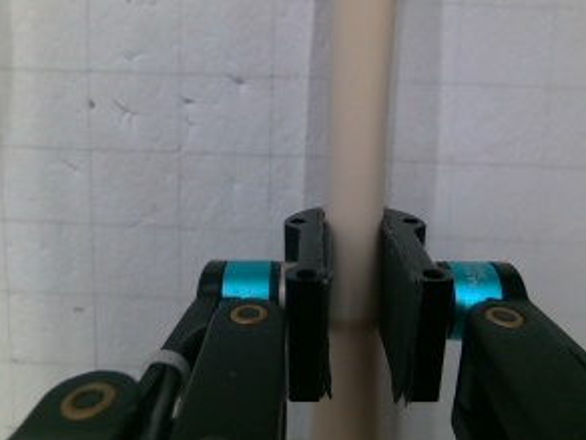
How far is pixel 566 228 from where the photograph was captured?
0.379 ft

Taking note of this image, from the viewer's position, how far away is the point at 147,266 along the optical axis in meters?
0.121

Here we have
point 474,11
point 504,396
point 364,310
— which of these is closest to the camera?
point 504,396

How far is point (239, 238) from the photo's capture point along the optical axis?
0.392ft

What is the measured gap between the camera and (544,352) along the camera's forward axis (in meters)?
0.060

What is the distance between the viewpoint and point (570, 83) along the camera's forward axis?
11.1 cm

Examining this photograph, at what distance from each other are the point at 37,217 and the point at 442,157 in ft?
0.364

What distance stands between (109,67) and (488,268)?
0.104 meters

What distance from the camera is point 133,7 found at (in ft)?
0.373

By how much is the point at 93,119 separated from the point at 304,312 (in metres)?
0.083

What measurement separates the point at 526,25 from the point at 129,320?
0.133m

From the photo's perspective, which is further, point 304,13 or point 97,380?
point 304,13

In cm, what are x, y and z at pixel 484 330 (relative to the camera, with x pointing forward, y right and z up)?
(6.4, 2.9, -1.7)

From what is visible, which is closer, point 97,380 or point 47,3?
point 97,380

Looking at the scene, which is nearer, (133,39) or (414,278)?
(414,278)

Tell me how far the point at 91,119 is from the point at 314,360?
8.8cm

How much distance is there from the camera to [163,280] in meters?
0.122

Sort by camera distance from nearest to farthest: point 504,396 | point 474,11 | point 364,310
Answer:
point 504,396 < point 364,310 < point 474,11

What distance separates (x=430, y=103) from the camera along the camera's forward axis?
113mm

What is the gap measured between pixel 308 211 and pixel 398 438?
0.076 metres

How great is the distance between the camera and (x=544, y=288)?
118 mm

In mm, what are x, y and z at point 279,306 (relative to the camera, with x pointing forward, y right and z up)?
(70, -2, -14)

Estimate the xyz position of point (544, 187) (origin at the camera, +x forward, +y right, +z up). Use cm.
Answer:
(11.5, 6.8, 0.9)
